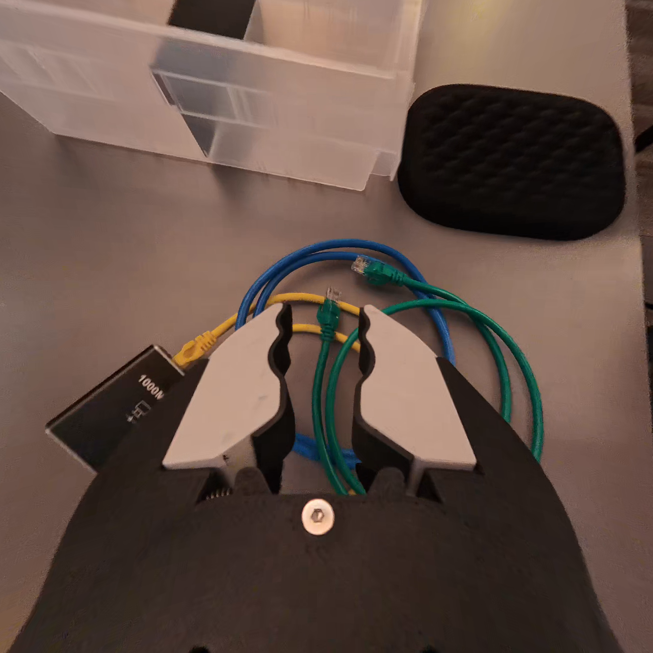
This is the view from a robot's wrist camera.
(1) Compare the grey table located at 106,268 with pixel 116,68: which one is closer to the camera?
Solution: Pixel 116,68, I think.
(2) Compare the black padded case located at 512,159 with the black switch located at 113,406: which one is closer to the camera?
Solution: The black switch, I think.
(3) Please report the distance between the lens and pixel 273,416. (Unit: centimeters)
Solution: Close to 7.3 cm.
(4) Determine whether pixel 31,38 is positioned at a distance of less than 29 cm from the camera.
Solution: yes
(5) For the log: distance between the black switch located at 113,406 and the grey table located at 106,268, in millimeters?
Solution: Somewhere around 122 mm.
